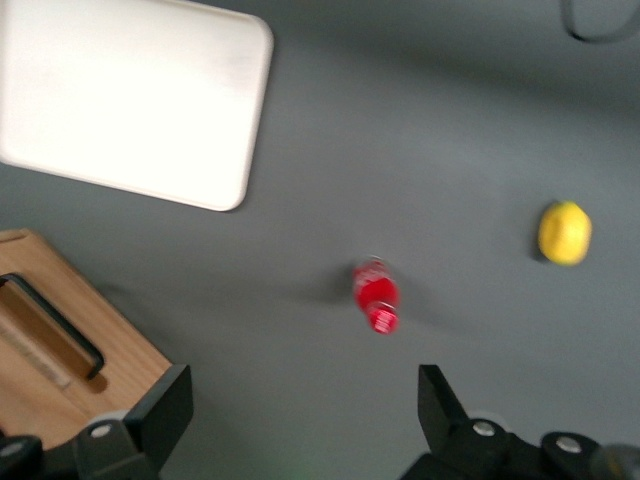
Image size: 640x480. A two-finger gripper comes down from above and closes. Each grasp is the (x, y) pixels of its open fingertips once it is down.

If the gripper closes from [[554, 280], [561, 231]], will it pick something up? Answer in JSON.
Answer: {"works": false, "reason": "finger_hits_object"}

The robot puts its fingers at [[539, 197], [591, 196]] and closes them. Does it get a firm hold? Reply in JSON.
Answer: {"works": false, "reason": "misses"}

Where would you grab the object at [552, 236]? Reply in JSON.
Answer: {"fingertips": [[534, 223], [591, 232]]}

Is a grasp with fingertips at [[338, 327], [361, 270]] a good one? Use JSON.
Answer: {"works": false, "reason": "misses"}

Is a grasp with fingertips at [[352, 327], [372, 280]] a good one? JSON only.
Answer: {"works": false, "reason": "slips"}

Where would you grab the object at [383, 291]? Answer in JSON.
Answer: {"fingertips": [[356, 312], [401, 300]]}

